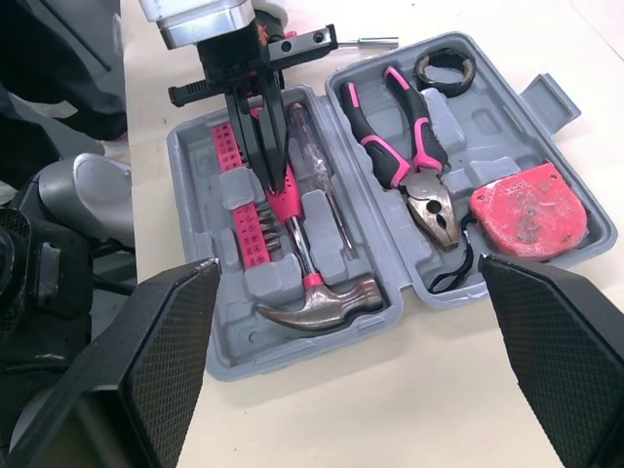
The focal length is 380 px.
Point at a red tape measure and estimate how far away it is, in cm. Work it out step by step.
Location: (526, 210)
Opposite edges: (489, 234), (576, 196)
Span in the image = sqrt((576 - 489)^2 + (234 - 196)^2) = 95 px
Actual span ≈ 5.8 cm
Depth = focal length * actual span / span in the image = 380 * 5.8 / 95 = 23.2 cm
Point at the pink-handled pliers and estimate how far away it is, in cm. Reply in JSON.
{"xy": [428, 146], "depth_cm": 25.1}
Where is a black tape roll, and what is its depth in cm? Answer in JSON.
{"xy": [443, 68], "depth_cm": 29.4}
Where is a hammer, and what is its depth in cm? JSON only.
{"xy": [318, 297], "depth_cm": 22.3}
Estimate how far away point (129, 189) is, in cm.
42.2
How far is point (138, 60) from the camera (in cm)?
39.2
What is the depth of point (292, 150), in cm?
27.9
